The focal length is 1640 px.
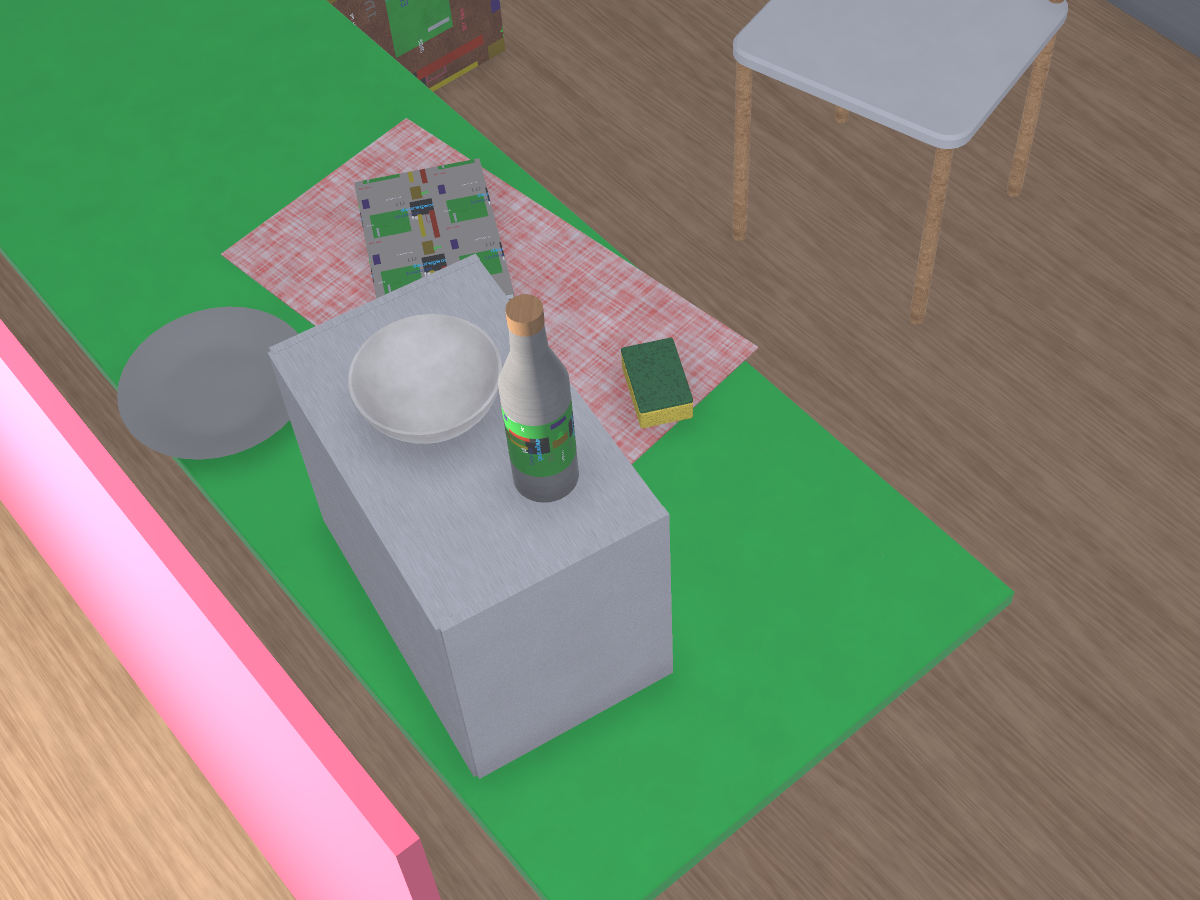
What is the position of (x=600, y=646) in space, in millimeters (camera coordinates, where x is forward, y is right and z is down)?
(1571, 0, 188)

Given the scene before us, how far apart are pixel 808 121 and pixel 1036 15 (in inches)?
24.61

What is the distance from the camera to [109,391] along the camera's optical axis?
2.97 metres

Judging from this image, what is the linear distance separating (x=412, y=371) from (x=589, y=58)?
2.02 meters

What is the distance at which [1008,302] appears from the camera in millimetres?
2991

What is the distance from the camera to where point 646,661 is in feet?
5.40

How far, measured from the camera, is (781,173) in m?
3.21

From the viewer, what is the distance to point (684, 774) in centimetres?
163.3

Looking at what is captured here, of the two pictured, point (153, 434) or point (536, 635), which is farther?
point (153, 434)

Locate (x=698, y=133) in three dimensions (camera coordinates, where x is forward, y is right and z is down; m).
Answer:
(3.287, 0.197, -0.633)

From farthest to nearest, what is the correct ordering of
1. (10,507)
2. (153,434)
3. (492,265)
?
(10,507) > (492,265) > (153,434)

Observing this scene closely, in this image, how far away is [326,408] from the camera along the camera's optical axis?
1547 millimetres

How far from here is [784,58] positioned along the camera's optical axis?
2724 mm

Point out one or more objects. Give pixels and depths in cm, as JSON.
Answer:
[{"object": "bottle", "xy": [537, 407], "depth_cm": 135.9}, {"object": "plate", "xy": [205, 384], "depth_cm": 195.0}]

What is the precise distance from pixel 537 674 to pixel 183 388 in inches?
25.91

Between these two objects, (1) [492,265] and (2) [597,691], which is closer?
(2) [597,691]

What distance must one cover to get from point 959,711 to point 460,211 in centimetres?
110.2

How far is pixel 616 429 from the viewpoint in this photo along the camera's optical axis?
1884mm
